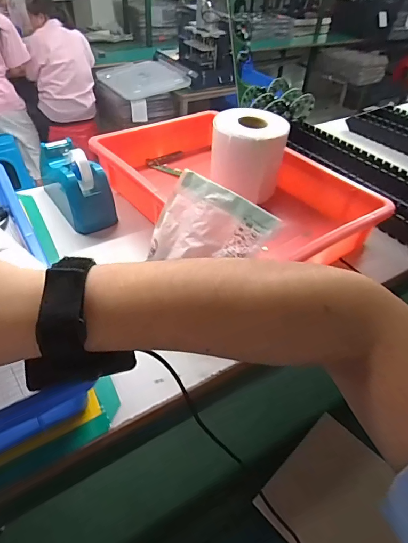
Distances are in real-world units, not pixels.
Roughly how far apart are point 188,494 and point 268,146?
1.844ft

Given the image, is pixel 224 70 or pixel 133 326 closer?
pixel 133 326

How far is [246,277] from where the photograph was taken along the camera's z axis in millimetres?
222

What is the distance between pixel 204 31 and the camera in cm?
239.0

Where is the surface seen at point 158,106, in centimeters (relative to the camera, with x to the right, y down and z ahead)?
(-30.0, -109.2, 243.1)

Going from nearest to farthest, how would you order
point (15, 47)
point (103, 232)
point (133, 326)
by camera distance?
point (133, 326) < point (103, 232) < point (15, 47)

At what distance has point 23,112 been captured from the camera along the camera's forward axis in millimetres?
2440

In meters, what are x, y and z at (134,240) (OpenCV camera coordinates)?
(-0.090, -0.041, 0.481)

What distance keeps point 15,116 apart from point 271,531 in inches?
103.71

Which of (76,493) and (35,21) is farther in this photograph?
(35,21)

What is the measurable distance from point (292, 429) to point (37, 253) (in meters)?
0.46

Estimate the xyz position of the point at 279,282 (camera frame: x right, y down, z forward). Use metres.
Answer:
(0.045, 0.006, 0.221)

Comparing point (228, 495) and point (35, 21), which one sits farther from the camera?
point (35, 21)

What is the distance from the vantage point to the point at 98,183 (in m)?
0.47

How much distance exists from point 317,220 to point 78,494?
0.57 metres

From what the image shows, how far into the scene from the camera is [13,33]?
210.8 cm

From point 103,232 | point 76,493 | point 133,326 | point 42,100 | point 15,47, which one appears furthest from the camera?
point 42,100

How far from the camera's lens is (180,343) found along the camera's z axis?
0.23m

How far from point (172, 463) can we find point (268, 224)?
18.94 inches

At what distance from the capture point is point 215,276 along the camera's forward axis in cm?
22.2

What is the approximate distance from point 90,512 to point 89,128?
2471 millimetres

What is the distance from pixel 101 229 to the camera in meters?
0.49

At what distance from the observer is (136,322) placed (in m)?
0.21
